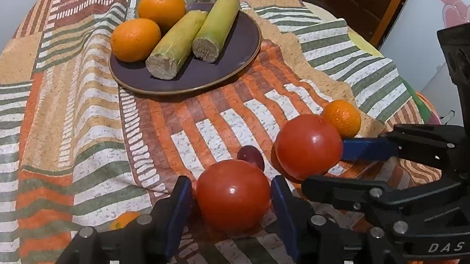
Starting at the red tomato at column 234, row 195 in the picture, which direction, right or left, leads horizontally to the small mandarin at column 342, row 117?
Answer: Right
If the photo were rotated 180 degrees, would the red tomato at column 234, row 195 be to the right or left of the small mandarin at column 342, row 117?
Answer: Right
